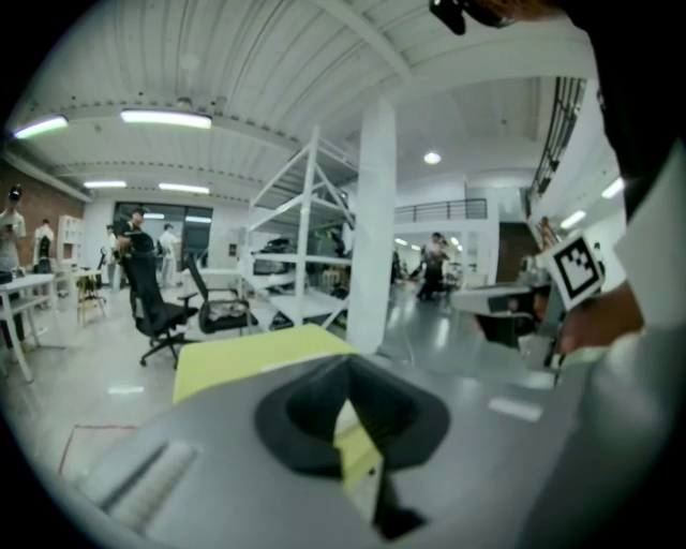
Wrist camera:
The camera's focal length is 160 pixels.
Prompt: What's the depth of the spot at pixel (328,143) in this frame?
(1) 0.57 m (2) 1.01 m
Response: (2) 1.01 m

Prompt: Between the spot at pixel (280,168) and the spot at pixel (292,323), which is at greater depth?
(1) the spot at pixel (280,168) (2) the spot at pixel (292,323)
Response: (1) the spot at pixel (280,168)

Prompt: For my depth test, please say which of the spot at pixel (330,252) and the spot at pixel (281,292) is the farther object.
(1) the spot at pixel (281,292) (2) the spot at pixel (330,252)
Response: (1) the spot at pixel (281,292)

